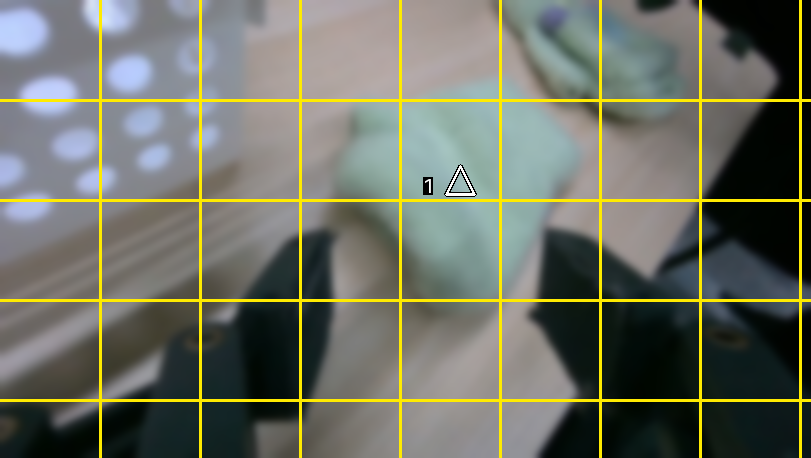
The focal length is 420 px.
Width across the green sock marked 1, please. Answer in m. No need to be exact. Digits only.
0.08
